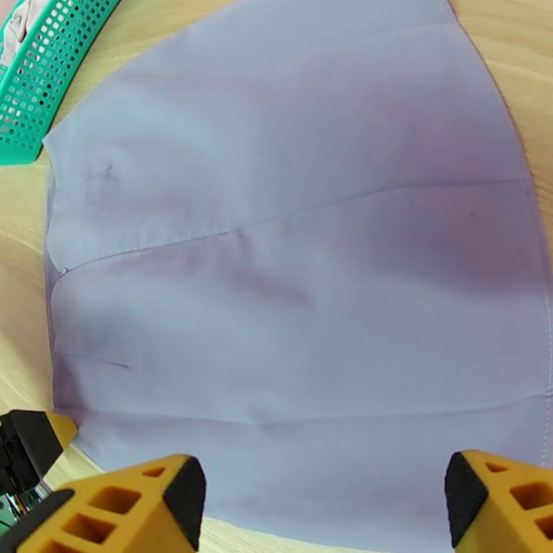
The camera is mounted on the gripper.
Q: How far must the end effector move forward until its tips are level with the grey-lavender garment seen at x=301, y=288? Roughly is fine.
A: ~14cm
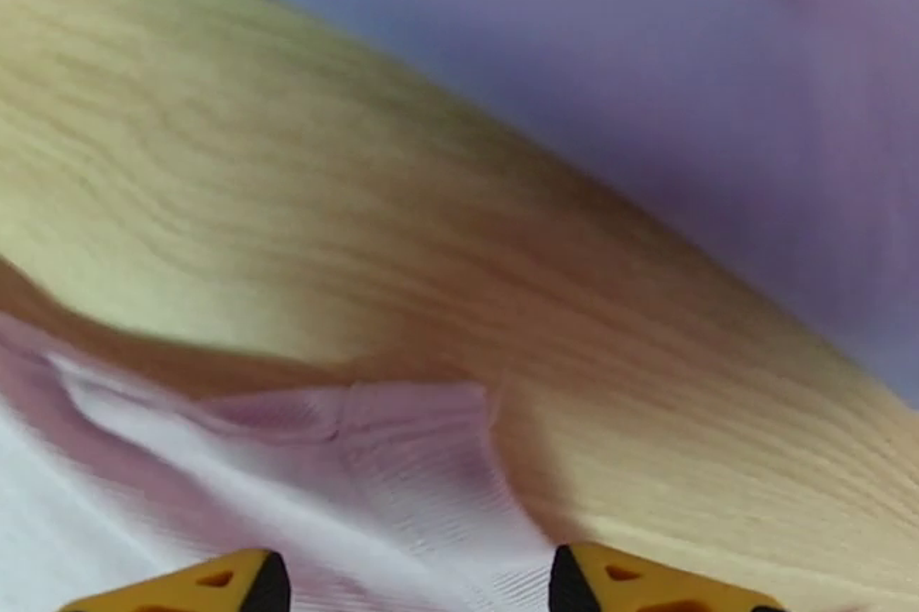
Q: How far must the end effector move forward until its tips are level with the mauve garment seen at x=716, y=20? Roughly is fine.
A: ~4cm
